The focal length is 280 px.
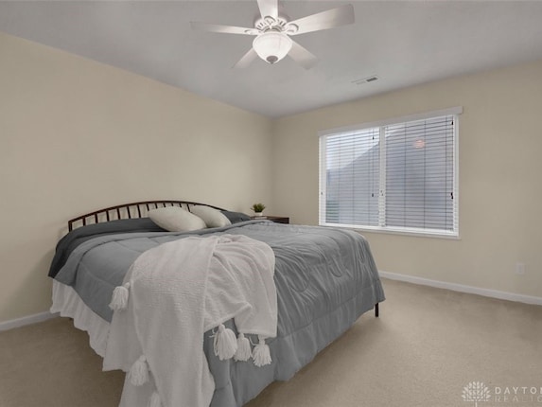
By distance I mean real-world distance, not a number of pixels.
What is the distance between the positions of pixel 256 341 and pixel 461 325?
2.14 meters

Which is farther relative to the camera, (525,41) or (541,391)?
(525,41)

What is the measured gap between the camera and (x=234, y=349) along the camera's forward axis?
1.14 m

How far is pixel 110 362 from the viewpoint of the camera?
1287mm

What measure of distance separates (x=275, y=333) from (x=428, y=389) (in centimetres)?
106

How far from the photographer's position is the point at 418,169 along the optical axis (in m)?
3.77

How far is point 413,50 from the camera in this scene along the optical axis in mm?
2753

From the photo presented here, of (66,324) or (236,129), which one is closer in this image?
(66,324)

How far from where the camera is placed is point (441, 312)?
9.13 feet

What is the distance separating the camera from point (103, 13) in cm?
216

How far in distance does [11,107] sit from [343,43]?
3.04 metres

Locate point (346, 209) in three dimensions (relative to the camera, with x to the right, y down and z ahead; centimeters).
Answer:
(119, 10, 445)

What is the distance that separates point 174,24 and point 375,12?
1609mm

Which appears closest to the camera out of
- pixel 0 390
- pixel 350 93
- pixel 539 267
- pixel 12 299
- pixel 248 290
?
pixel 248 290

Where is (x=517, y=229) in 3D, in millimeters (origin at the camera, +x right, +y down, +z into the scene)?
(2685, 283, 3116)

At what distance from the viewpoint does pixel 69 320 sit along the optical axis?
261 centimetres

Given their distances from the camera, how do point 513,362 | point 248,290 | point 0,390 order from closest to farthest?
point 248,290 < point 0,390 < point 513,362

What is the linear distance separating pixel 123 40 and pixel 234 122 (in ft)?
6.86

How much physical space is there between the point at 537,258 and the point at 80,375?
425 cm

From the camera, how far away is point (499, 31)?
246 centimetres

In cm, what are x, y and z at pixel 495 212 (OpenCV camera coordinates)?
(254, 10, 324)

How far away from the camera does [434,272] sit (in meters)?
3.62

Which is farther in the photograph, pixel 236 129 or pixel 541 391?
pixel 236 129
